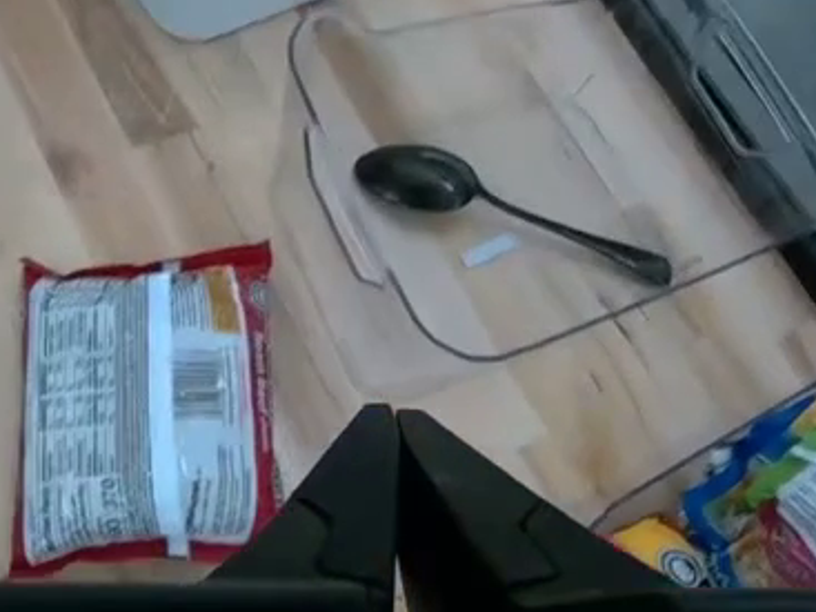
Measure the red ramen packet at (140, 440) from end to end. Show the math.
Physical size ≈ 12.8 cm
Opposite edges: (136, 264), (144, 556)
Size in the image = sqrt((144 - 136)^2 + (556 - 264)^2) = 292 px
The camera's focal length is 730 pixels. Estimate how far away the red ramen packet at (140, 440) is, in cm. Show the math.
Depth = focal length * physical size / size in the image = 730 * 12.8 / 292 = 32.0 cm
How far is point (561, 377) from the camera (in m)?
0.404
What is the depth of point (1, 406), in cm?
32.4
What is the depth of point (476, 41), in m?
0.480
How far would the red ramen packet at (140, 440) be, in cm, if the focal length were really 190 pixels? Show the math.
Depth = focal length * physical size / size in the image = 190 * 12.8 / 292 = 8.3 cm
